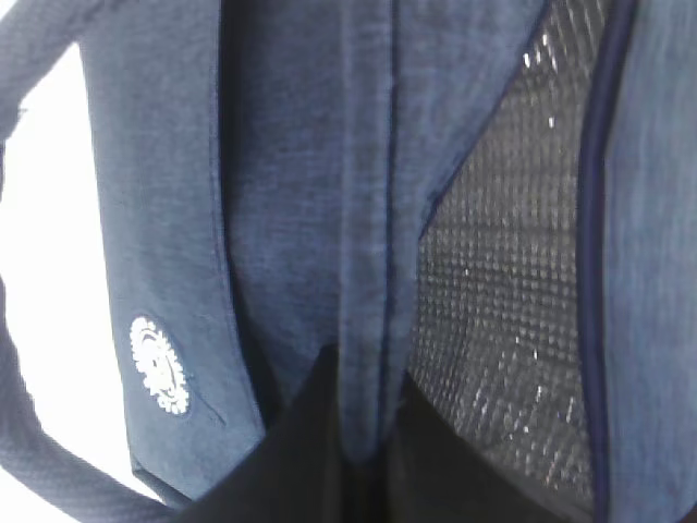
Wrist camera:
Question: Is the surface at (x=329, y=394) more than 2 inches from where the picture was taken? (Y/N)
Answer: Y

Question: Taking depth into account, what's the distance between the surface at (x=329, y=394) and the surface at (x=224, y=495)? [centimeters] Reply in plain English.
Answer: A string stretched from the surface at (x=329, y=394) to the surface at (x=224, y=495) would measure 3.0 centimeters.

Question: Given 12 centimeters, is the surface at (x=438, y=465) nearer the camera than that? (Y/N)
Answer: Y

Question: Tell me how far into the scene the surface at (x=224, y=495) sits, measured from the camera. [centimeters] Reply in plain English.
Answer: From where the picture was taken, the surface at (x=224, y=495) is about 6.7 centimeters away.

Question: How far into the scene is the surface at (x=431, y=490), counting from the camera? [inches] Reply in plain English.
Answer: From the lens, the surface at (x=431, y=490) is about 2.6 inches away.

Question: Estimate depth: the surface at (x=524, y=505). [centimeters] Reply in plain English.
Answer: The estimated depth of the surface at (x=524, y=505) from the camera is 6.4 centimeters.

